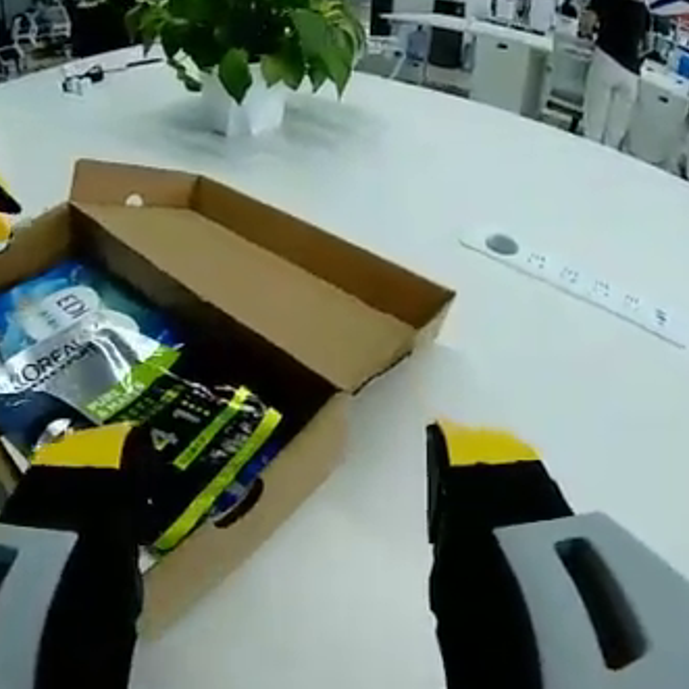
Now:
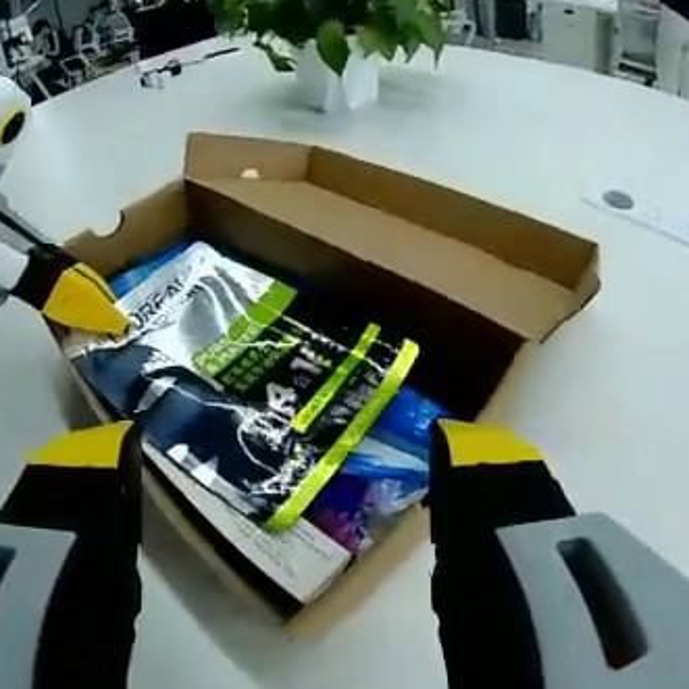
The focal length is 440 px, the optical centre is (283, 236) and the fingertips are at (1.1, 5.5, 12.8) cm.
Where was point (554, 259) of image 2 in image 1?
[408, 304]
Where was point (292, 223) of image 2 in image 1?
[154, 259]
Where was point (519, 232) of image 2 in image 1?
[380, 276]
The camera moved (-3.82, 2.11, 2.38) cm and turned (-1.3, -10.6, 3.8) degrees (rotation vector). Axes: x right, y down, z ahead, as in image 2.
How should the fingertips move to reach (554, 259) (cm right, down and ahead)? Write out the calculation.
Same point in image 1: (408, 304)
Lens distortion: too large to triangulate
Estimated depth: about 28.5 cm
Right of the camera: about 20.4 cm
Down from the camera: about 1.7 cm
From the fingertips = (right, down, depth) - fingertips = (20.4, 1.7, 28.5) - (1.1, 5.5, 12.8) = (19.3, -3.8, 15.7) cm
Would closing now pinch that exact spot? no
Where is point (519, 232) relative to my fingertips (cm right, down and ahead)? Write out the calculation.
Same point in image 1: (380, 276)
Lens distortion: too large to triangulate
Estimated depth: about 30.6 cm
Right of the camera: about 18.3 cm
Down from the camera: about -0.3 cm
From the fingertips = (right, down, depth) - fingertips = (18.3, -0.3, 30.6) - (1.1, 5.5, 12.8) = (17.2, -5.8, 17.8) cm
Would closing now pinch that exact spot? no
